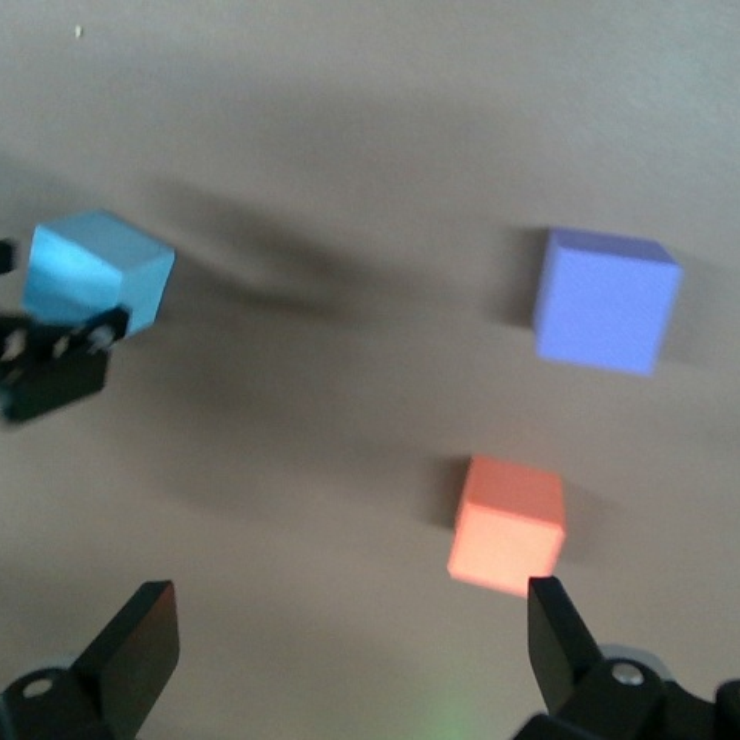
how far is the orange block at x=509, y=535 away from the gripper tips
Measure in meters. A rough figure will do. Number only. 0.24
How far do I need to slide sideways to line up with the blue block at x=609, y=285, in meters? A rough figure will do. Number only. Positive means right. 0.12
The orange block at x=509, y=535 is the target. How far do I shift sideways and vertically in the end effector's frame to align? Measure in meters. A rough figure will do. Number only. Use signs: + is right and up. [0.09, -0.07]
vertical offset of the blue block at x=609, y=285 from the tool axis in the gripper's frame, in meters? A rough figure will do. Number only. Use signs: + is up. 0.09
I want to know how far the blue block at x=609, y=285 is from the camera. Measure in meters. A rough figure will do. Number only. 0.31
